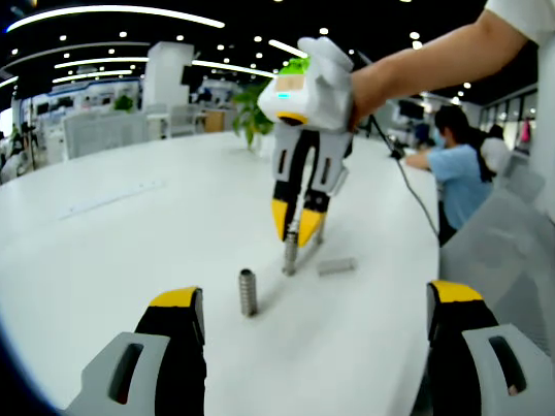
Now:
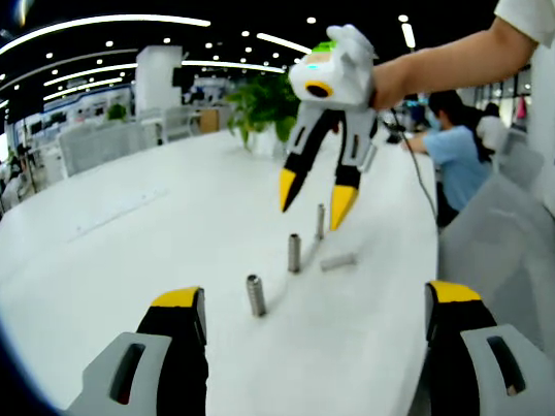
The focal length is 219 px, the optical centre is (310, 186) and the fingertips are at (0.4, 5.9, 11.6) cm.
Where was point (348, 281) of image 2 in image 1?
[345, 286]
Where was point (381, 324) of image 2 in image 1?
[378, 328]
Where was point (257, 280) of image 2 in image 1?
[250, 277]
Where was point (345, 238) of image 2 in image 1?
[344, 243]
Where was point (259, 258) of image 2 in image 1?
[254, 256]
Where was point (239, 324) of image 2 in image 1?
[232, 321]
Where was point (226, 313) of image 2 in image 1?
[216, 309]
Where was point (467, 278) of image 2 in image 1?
[470, 282]
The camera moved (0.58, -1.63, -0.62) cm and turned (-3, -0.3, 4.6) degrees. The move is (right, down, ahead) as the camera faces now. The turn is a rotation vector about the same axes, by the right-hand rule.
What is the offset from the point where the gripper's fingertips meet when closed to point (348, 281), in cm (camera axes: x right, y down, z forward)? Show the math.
Match in image 1: (345, 286)
Lens distortion: small
With the camera's turn undone = (345, 286) rotated by (3, 0.3, -4.6) degrees = (353, 269)
Disparity in y = 269 - 281 = -12 px
Pixels from centre = 269 - 186 = 83 px
Depth = (focal length * move down - pixels from centre * move ahead) / disparity = (219 * (-1.63) - 83 * (-0.62)) / (-12) = (-356.97 - (-51.46)) / (-12) = -305.51 / (-12) = 25.5 cm
Right of the camera: about 4.7 cm
Down from the camera: about 12.0 cm
Offset = (right, down, depth) - fingertips = (4.7, 12.0, 25.5) - (0.4, 5.9, 11.6) = (4.3, 6.1, 13.9) cm
Between the fingers? no
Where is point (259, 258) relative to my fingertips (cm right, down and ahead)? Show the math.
Match in image 1: (254, 256)
Lens distortion: too large to triangulate
Depth by eye: about 29.2 cm
Right of the camera: about -7.3 cm
Down from the camera: about 10.2 cm
Offset = (right, down, depth) - fingertips = (-7.3, 10.2, 29.2) - (0.4, 5.9, 11.6) = (-7.7, 4.3, 17.6) cm
Between the fingers? no
